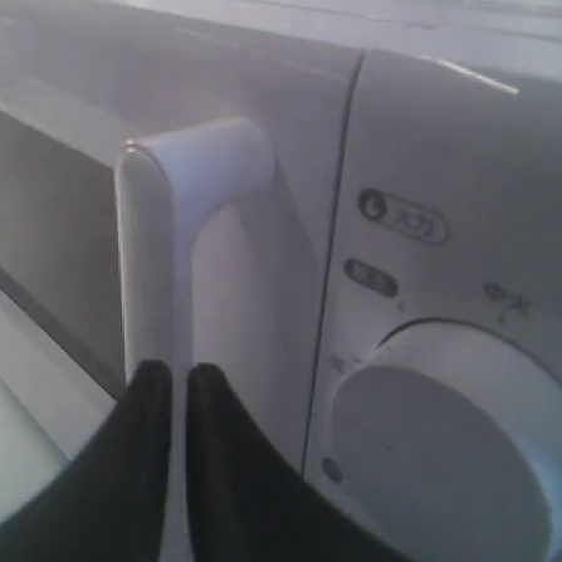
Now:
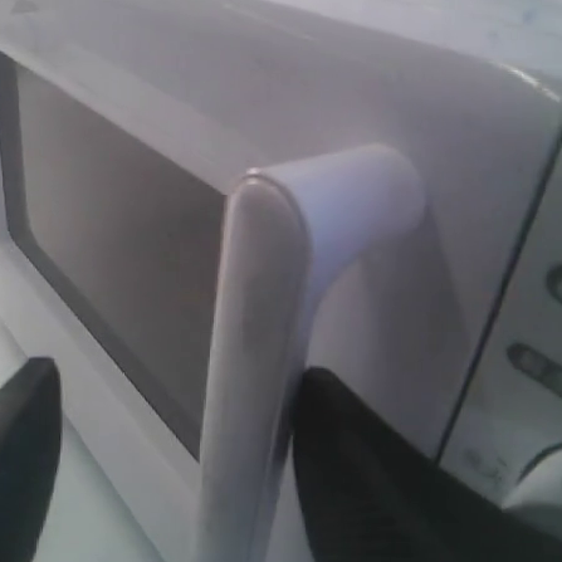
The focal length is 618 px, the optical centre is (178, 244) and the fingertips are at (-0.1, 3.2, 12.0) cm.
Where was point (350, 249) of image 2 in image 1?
[213, 193]
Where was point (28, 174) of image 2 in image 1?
out of view
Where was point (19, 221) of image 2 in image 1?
out of view
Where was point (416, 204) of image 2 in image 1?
[265, 159]
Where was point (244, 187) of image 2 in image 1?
[123, 156]
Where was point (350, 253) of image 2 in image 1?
[214, 196]
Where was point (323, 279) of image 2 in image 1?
[194, 221]
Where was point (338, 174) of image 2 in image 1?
[198, 134]
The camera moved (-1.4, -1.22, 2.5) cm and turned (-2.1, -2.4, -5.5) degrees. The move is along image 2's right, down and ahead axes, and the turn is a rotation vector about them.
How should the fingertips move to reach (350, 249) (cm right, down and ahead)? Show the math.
Same point in image 1: (213, 193)
Lens distortion: small
With the camera's turn undone = (213, 193) rotated by (2.1, 2.4, 5.5) degrees = (245, 175)
Disparity in x = 245 − 350 = -105 px
Pixels from centre = 245 − 178 = 67 px
Depth = (focal length × move right − pixels from centre × move ahead) / disparity = (618 × (-1.4) − 67 × 2.5) / (-105) = (-865.2 − 167.5) / (-105) = -1032.7 / (-105) = 9.8 cm
Right of the camera = (x − centre x) × depth / focal length = (350 − 178) × 9.8 / 618 = 2.7 cm
Down from the camera = (y − centre y) × depth / focal length = (249 − 244) × 9.8 / 618 = 0.1 cm
Offset = (right, down, depth) − fingertips = (2.7, 0.1, 9.8) − (-0.1, 3.2, 12.0) = (2.8, -3.1, -2.2) cm
Between the fingers? no
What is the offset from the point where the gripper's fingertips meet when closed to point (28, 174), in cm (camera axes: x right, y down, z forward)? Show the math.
Same point in image 1: out of view, so can't triangulate
Depth ≈ 32.7 cm
Right of the camera = (x − centre x) × depth / focal length = (28 − 178) × 32.7 / 618 = -7.9 cm
Down from the camera = (y − centre y) × depth / focal length = (174 − 244) × 32.7 / 618 = -3.7 cm
Offset = (right, down, depth) − fingertips = (-7.9, -3.7, 32.7) − (-0.1, 3.2, 12.0) = (-7.8, -6.9, 20.7) cm
Between the fingers? no
